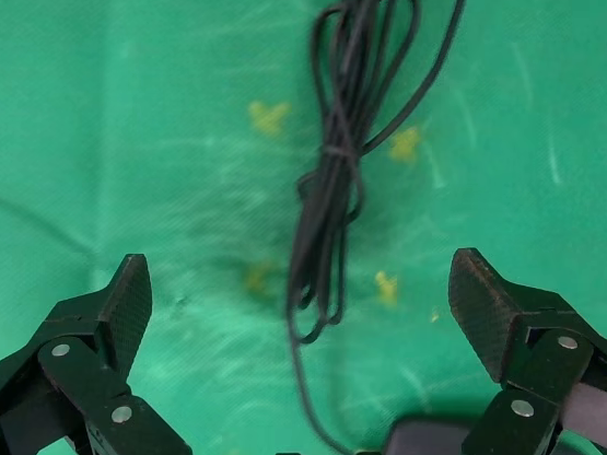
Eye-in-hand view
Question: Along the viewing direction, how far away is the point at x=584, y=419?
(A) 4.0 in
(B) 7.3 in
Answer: (A) 4.0 in

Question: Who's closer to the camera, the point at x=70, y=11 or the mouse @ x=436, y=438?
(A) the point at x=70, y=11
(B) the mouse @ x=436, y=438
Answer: (A) the point at x=70, y=11

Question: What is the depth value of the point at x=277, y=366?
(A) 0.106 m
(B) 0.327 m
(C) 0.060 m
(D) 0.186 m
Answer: (D) 0.186 m

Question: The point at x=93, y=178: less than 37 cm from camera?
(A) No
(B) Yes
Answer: (B) Yes

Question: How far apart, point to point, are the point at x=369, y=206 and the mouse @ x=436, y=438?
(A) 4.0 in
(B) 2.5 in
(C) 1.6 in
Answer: (A) 4.0 in

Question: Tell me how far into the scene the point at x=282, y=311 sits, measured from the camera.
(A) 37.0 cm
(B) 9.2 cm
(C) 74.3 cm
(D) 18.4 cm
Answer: (D) 18.4 cm

